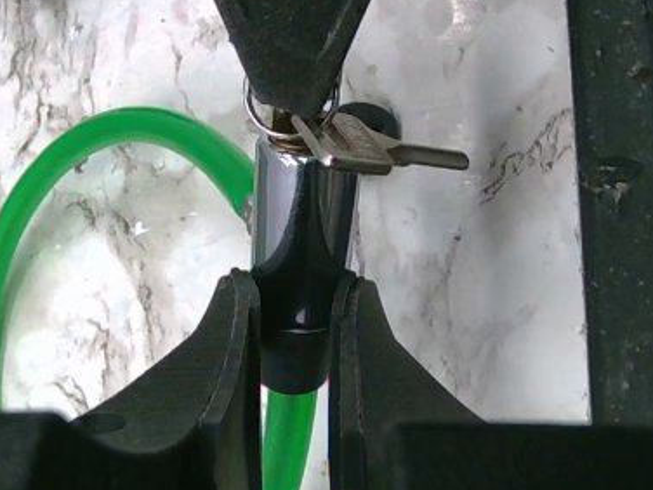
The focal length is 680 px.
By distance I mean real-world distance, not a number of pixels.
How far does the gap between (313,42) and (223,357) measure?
0.05 meters

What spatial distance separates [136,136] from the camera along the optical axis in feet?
0.79

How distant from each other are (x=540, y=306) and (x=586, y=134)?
0.06m

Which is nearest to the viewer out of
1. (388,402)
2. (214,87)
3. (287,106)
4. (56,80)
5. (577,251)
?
(388,402)

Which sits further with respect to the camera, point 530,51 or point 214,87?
point 214,87

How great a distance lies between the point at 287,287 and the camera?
5.20 inches

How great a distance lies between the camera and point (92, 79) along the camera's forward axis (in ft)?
1.00

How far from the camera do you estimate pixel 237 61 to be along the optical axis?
0.28 m

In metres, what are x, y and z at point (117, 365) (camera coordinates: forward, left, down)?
(0.288, 0.087, 0.050)

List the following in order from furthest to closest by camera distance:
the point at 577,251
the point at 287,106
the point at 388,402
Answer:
the point at 577,251 > the point at 287,106 > the point at 388,402

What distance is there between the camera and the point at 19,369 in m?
0.31

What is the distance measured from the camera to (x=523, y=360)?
0.22 meters

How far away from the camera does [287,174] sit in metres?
0.12

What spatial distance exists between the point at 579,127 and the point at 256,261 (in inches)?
5.40

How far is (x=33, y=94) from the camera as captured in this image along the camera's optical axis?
0.32 metres

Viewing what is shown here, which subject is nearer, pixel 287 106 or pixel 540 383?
pixel 287 106

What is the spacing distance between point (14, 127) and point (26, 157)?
17 mm

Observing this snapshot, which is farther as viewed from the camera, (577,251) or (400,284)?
(400,284)

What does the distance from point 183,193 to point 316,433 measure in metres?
0.11

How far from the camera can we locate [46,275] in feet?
1.01

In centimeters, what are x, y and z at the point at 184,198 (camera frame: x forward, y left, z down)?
(28.1, 5.8, -1.9)

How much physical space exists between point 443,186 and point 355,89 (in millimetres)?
51

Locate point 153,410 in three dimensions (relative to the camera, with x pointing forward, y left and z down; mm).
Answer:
(80, 20, 19)
